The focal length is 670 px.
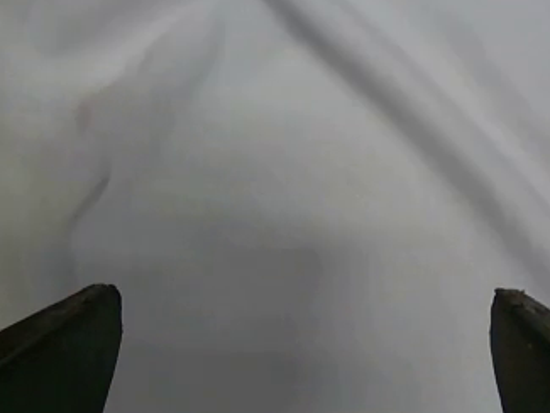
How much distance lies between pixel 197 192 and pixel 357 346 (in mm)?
80

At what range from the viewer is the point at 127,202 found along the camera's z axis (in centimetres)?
21.9

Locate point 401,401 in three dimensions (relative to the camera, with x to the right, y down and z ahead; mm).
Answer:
(48, 73, 244)

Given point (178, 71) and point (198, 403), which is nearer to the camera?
point (178, 71)

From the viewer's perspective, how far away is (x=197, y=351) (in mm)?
231

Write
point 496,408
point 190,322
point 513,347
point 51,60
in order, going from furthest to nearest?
point 496,408 → point 190,322 → point 51,60 → point 513,347

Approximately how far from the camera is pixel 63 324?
12.3 centimetres

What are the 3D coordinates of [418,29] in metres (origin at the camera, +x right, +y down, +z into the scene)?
(0.048, -0.059, 0.220)

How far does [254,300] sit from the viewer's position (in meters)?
0.230

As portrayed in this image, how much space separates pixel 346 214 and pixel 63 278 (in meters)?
0.096

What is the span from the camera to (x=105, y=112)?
8.40 inches

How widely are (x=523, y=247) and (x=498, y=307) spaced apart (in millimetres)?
107

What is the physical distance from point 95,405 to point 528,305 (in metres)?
0.090

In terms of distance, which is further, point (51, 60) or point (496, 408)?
point (496, 408)

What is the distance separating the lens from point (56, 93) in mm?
211

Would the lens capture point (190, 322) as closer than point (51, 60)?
No

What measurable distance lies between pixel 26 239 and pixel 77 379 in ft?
0.330

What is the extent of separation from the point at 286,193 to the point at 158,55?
0.060 m

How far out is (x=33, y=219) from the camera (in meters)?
0.217

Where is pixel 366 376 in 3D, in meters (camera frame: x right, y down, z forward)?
(0.034, 0.063, 0.241)

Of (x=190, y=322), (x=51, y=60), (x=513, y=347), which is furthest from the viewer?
(x=190, y=322)

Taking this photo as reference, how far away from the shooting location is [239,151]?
8.67 inches

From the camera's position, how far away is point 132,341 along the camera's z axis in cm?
22.8
